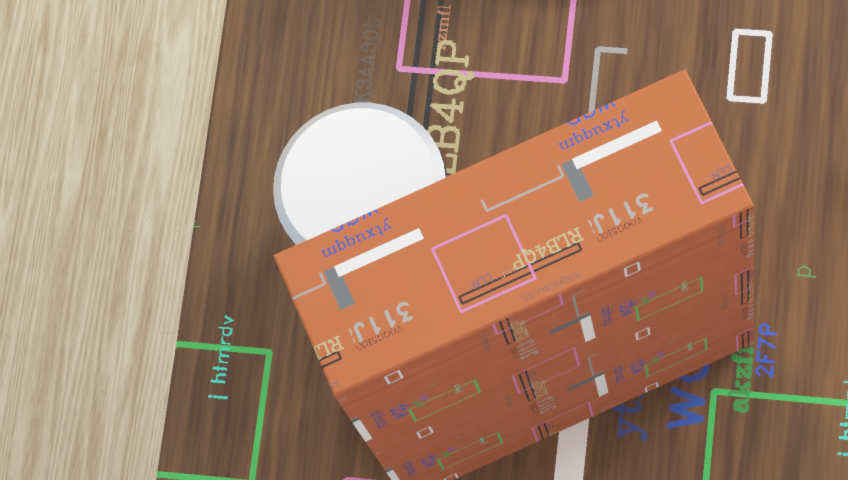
I'd like to know the distance between the box at x=533, y=285 and the point at x=829, y=282.
a: 0.13 m
b: 0.47 m
c: 0.25 m
d: 0.88 m

c

At what distance from the camera does the box at x=533, y=285 appear?
a: 0.98 m
b: 1.55 m
c: 2.44 m

a

How much distance separates the camera from the point at x=279, y=241?
a: 2.94 m
b: 1.23 m
c: 1.90 m

b

I need to know: is the point at x=681, y=471 over 2 m from the camera?
a: No
b: Yes

a

how far away is the point at x=788, y=18 from the camera in this shot
a: 2.55 m
b: 1.23 m
c: 5.28 m

b

More than 0.7 m between the camera and the point at x=578, y=167?
a: Yes
b: No

a

Not the pixel distance, the real one: how far is the point at x=578, y=167 from the point at x=258, y=52?
a: 0.65 m
b: 0.20 m
c: 0.30 m
d: 0.44 m

c

From the camera, how far is the point at x=829, y=282?
a: 2.58 m
b: 1.19 m

b

